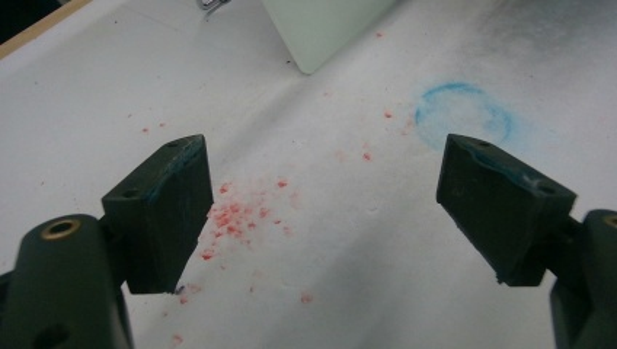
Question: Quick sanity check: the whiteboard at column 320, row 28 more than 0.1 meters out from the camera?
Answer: Yes.

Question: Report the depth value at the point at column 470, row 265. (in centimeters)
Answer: 12.5 centimeters.

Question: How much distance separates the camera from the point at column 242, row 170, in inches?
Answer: 6.8 inches.

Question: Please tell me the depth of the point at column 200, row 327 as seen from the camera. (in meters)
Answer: 0.132 meters.

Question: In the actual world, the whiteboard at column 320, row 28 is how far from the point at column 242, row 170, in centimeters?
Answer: 10.2 centimeters.

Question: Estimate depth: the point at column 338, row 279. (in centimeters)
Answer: 13.2 centimeters.

